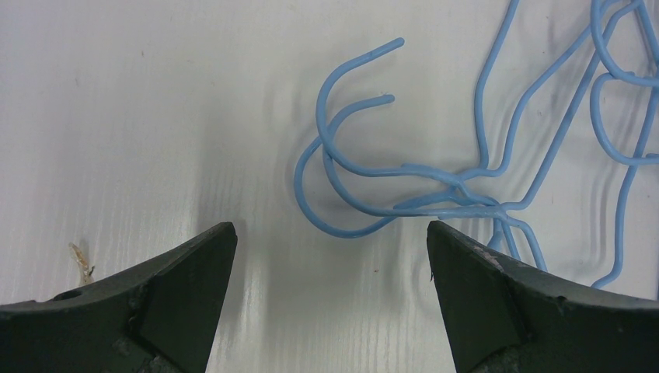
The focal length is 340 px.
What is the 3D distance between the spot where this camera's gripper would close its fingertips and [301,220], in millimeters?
22

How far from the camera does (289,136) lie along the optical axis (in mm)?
167

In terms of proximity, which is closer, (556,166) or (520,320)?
(520,320)

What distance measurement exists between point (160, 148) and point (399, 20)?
0.139 m

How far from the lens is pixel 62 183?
151 millimetres

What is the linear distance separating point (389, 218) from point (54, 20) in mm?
185

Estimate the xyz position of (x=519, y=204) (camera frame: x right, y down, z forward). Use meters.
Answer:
(0.100, 0.009, 0.181)

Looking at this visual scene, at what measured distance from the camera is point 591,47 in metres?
0.197

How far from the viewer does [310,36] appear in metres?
0.172

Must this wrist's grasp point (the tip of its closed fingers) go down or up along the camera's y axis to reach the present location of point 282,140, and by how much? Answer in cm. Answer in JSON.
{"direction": "up", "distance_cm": 4.2}

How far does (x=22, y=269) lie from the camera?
0.146 metres

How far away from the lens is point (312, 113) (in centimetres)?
17.0

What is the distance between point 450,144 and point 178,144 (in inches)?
5.42

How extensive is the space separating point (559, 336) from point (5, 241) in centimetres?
20.5

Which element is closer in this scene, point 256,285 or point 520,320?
point 520,320

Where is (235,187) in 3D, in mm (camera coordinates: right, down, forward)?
(-48, 0, 162)

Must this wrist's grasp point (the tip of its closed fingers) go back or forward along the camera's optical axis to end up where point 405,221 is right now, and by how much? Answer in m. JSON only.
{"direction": "forward", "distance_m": 0.023}

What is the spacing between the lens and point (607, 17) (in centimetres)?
20.0

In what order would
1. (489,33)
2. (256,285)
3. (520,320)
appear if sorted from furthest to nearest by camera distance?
(489,33)
(256,285)
(520,320)

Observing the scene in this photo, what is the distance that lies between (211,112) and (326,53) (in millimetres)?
65

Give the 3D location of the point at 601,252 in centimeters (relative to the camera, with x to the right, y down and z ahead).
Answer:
(15.1, 3.6, 18.8)

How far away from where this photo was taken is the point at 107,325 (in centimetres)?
6.4

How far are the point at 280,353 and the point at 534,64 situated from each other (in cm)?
20.7

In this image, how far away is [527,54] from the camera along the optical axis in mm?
190

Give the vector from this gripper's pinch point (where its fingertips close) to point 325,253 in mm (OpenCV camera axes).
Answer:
(-3, 14, 16)

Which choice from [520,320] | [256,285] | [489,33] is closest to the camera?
[520,320]

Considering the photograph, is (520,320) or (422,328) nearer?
(520,320)
